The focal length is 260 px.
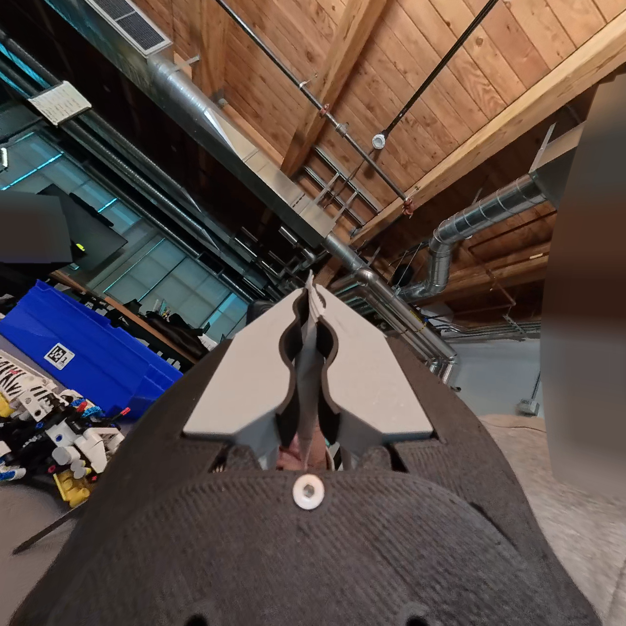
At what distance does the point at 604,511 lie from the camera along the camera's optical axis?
0.206m

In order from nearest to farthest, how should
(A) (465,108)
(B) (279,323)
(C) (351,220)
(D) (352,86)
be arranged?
1. (B) (279,323)
2. (A) (465,108)
3. (D) (352,86)
4. (C) (351,220)

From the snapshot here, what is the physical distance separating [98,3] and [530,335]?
4937mm

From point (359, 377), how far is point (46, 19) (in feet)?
20.332

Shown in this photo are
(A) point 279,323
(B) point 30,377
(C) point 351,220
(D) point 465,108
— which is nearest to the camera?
(A) point 279,323

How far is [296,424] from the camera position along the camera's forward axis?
0.266ft

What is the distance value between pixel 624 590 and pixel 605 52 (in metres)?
2.240

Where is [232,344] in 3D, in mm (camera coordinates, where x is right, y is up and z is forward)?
(-28, -11, 92)

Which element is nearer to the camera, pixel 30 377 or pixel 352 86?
pixel 30 377

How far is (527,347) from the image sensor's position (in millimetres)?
2764

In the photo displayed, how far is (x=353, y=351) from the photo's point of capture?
0.293ft

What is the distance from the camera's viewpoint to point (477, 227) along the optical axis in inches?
76.08

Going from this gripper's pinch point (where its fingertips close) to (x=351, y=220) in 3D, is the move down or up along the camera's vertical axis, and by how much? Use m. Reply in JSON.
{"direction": "up", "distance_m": 1.287}

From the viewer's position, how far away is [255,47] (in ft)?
8.465

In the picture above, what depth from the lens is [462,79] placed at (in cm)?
194.6

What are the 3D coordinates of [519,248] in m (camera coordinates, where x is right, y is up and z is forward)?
(2.118, 0.660, 2.693)

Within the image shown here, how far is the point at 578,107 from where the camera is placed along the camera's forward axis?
1.711 meters

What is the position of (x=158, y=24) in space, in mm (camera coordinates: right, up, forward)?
(-1742, 3265, 2970)

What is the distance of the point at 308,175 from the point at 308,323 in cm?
385.0

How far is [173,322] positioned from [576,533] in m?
1.953

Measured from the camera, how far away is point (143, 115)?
12.963 ft

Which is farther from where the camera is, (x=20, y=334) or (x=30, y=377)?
(x=20, y=334)

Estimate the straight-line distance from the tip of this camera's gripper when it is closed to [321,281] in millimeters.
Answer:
3326

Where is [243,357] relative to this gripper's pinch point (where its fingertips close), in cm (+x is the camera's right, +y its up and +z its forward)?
(-2.3, -2.9, -6.6)

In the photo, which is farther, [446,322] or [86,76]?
[86,76]

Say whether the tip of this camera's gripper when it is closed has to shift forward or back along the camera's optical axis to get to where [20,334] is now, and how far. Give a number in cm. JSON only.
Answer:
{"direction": "forward", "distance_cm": 29.7}
